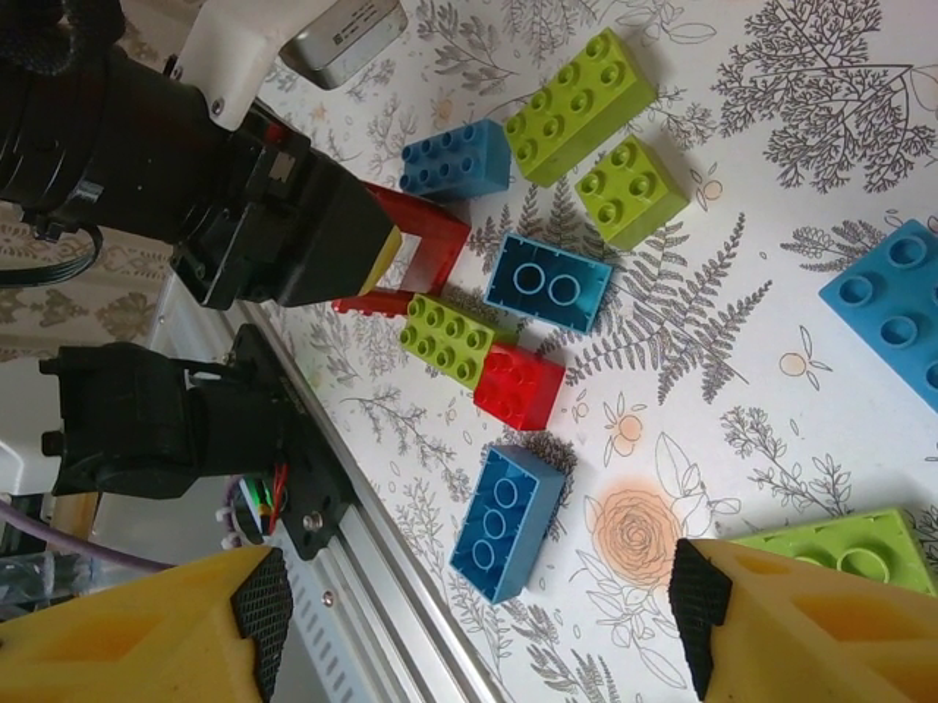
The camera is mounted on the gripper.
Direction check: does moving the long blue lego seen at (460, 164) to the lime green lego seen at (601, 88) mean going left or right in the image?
right
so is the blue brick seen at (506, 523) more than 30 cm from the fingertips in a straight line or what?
No.
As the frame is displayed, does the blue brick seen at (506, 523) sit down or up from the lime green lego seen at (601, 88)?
down
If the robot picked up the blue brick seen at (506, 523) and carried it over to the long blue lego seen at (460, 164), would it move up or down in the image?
up
